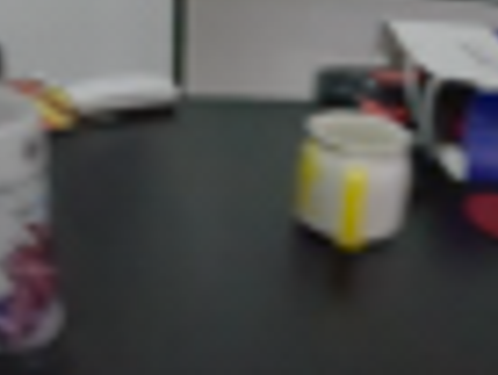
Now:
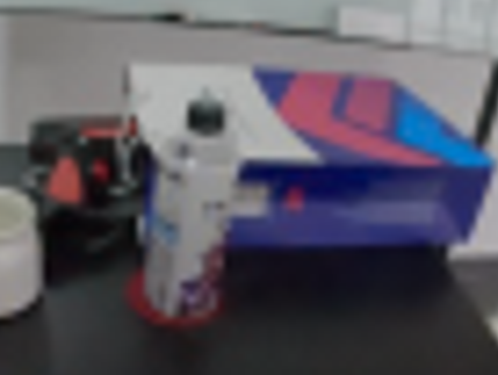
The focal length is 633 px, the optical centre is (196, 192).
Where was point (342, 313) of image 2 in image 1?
out of view
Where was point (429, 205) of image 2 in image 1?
out of view
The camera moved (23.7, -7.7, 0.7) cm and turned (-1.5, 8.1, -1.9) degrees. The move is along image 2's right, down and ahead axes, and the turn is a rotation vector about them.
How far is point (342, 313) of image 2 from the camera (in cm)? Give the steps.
Match in image 1: out of view, so can't triangulate
Estimated depth ≈ 58.9 cm
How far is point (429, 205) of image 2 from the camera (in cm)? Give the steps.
Match in image 1: out of view, so can't triangulate
Estimated depth ≈ 69.8 cm
